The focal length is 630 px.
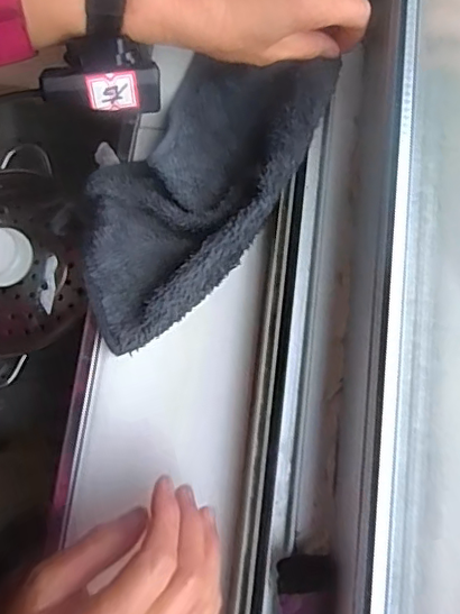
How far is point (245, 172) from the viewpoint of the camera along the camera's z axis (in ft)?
1.360

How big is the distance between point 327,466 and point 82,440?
15.7cm

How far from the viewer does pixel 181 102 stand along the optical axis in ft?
1.456

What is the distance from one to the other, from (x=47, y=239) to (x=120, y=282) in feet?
0.831

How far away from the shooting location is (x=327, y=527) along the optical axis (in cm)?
40.7

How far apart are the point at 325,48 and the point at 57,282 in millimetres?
381

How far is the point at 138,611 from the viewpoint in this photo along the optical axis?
32.6cm

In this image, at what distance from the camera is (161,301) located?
408mm

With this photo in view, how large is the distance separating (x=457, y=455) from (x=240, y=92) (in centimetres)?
29.1

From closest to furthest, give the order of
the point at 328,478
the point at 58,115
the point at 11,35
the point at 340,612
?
the point at 11,35 < the point at 340,612 < the point at 328,478 < the point at 58,115

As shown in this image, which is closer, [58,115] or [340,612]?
[340,612]

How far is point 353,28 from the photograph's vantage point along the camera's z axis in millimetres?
369

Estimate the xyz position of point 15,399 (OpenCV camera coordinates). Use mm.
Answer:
(-258, 104, 771)

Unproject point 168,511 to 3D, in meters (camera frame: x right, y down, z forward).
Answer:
(-0.033, 0.102, 0.350)

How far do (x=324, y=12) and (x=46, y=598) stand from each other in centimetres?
34.5

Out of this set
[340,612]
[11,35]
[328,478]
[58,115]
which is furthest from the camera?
[58,115]

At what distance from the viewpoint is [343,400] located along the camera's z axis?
41.0cm

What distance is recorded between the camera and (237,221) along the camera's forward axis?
0.395m

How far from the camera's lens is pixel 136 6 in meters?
0.325

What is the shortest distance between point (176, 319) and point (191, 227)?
0.062 metres

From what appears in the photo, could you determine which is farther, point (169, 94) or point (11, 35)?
point (169, 94)

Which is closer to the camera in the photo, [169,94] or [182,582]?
[182,582]

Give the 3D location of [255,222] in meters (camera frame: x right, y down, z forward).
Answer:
(0.016, -0.055, 0.397)
